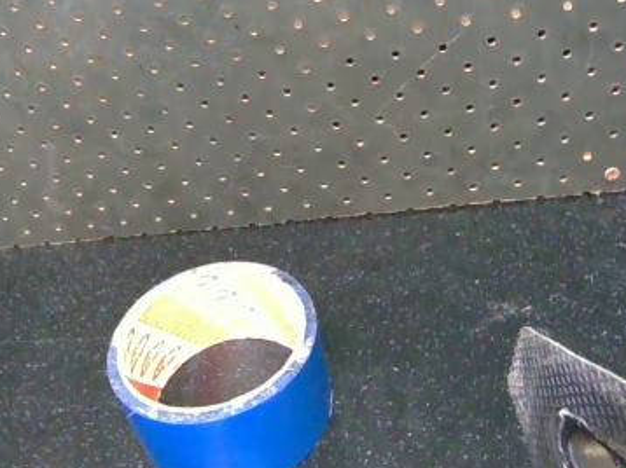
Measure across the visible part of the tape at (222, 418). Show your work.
True span: about 9.4 cm
Edge pixels: (107, 366), (327, 366)
Span in pixels = 327 - 107 = 220 px
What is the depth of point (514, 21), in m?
0.30
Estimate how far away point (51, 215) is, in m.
0.41
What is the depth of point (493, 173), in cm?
34.5
